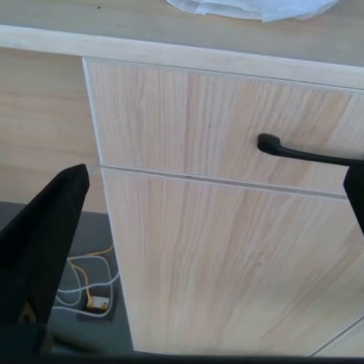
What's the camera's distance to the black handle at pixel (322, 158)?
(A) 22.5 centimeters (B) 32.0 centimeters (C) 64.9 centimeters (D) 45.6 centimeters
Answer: B
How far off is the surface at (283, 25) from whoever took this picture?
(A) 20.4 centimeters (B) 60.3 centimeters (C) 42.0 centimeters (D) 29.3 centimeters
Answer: D
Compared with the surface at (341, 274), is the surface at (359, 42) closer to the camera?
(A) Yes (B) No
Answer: A
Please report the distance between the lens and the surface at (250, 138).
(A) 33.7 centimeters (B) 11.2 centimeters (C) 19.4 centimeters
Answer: A
